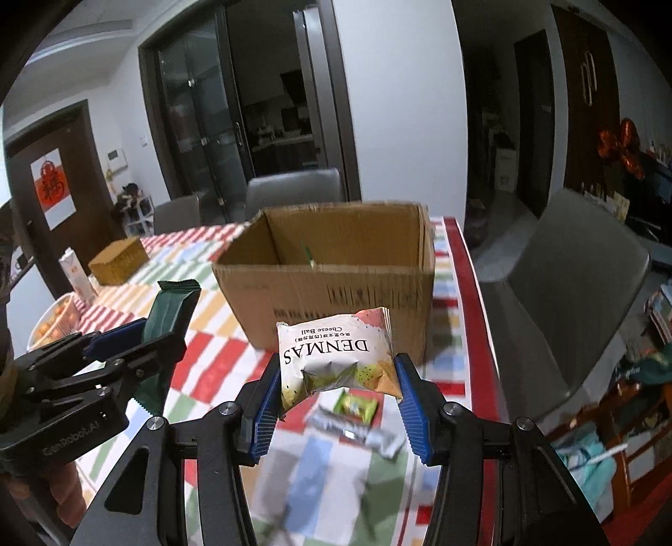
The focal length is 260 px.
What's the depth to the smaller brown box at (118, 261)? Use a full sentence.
From the lens, the smaller brown box at (118, 261) is about 22.9in away.
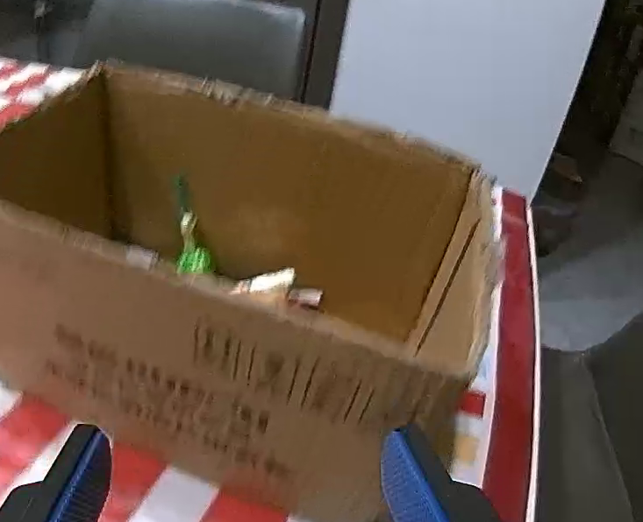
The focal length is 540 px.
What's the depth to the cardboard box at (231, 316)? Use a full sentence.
From the lens, the cardboard box at (231, 316) is about 6.8in away.
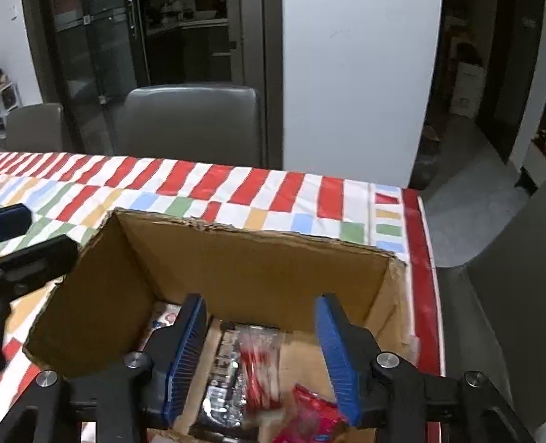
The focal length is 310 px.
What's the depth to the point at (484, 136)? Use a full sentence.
From the lens, the point at (484, 136) is about 97.4in away.
